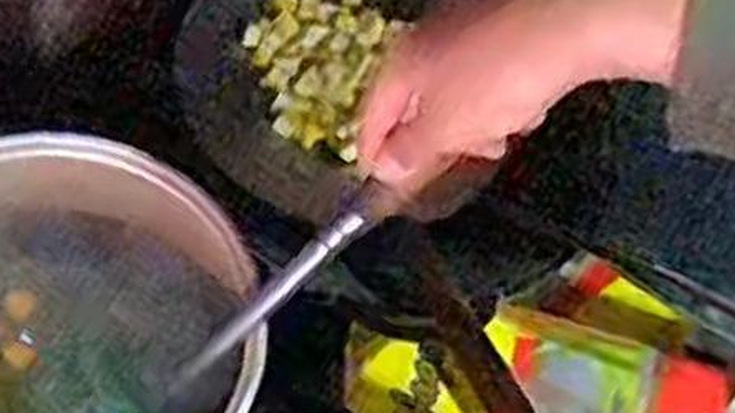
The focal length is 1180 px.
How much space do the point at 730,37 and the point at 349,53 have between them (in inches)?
19.81

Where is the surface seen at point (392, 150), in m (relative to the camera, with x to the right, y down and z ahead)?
(0.011, -0.025, 0.533)

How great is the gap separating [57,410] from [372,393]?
0.249 metres

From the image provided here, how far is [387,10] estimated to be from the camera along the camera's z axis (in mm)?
937

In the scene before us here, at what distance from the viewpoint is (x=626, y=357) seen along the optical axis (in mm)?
868

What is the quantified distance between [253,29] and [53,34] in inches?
5.90

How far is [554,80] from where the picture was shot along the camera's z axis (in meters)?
0.457

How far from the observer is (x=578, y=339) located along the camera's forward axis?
886 millimetres

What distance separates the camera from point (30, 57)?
2.709 ft

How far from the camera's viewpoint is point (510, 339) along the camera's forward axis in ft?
2.928

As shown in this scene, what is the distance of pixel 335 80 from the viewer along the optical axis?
2.936 feet

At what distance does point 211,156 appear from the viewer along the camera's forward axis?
0.839 m

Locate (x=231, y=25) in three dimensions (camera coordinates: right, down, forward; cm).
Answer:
(-10.4, -13.8, 90.3)

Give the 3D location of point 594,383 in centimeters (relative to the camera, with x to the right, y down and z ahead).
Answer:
(16.5, 13.0, 86.8)

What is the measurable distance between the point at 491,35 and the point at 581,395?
451 millimetres

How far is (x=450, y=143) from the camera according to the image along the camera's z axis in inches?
19.20
